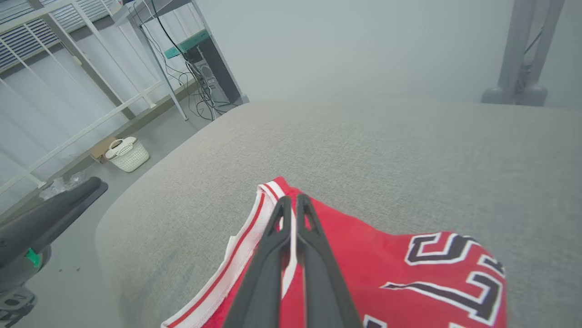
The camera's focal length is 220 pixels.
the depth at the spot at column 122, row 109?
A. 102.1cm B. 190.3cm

B

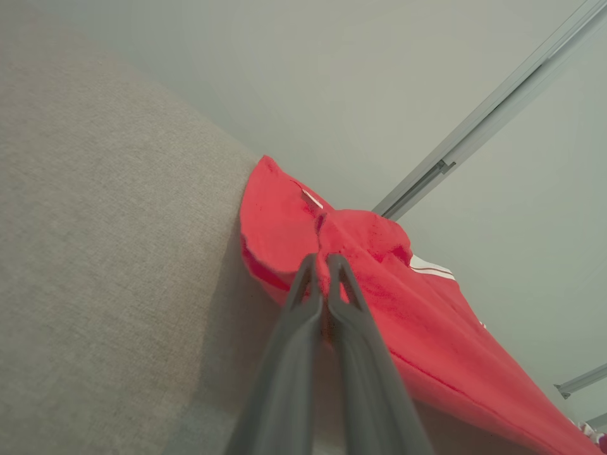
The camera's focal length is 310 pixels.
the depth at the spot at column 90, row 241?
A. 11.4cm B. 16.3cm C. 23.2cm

B

